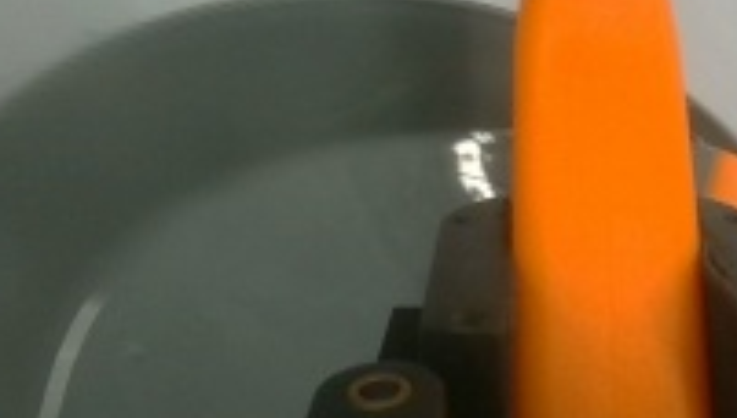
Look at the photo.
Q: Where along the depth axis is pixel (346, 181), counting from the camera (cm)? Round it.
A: About 18 centimeters
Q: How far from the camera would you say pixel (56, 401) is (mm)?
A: About 177 millimeters
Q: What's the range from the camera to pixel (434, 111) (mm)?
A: About 178 millimeters
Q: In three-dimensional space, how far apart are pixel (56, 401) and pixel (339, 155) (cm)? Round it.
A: About 8 centimeters
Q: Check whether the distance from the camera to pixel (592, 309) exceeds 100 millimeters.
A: No
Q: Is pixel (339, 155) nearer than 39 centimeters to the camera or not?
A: Yes
